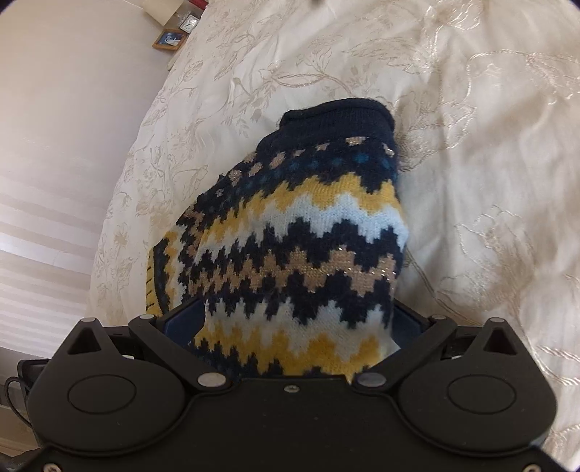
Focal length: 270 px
In terms of distance to the camera, which is greater: the sweater at x=300, y=236 or the spot at pixel x=244, y=417?
The sweater at x=300, y=236.
Camera distance of the clock at x=189, y=24? A rough figure will do.
1.09 m.
Depth of the spot at pixel x=374, y=109 from the viewer? A rough figure will do.
0.12 m.
